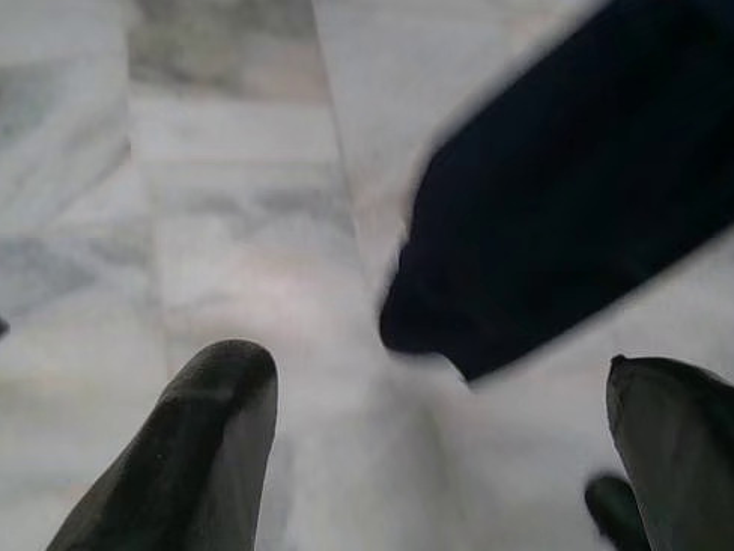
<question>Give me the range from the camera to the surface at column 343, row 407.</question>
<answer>I'd say 0.751 metres.</answer>
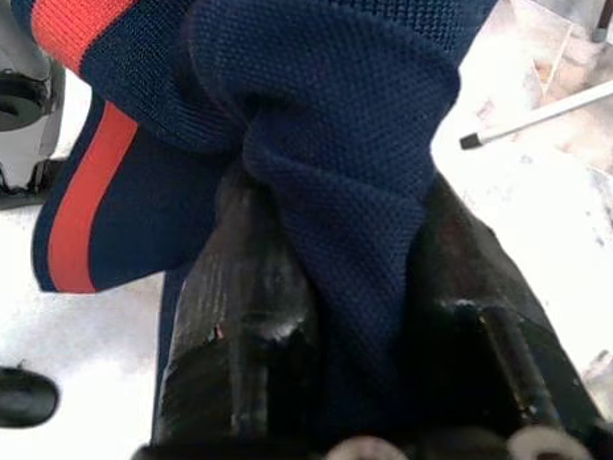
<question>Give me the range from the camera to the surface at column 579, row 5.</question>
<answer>I'd say 1.071 metres.</answer>
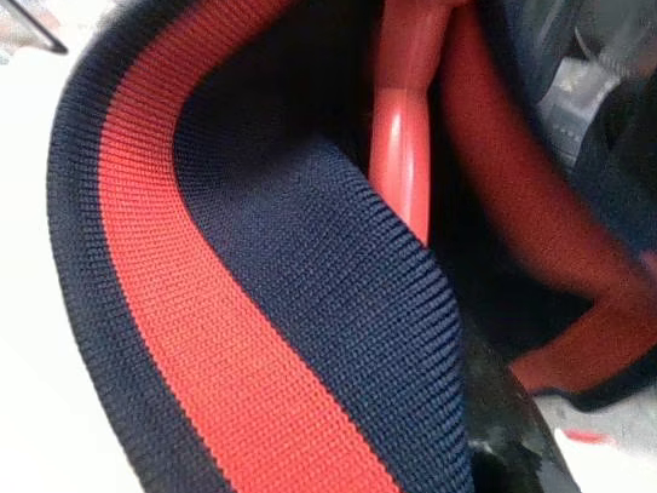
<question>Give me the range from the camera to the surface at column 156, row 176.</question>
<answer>I'd say 0.072 metres.</answer>
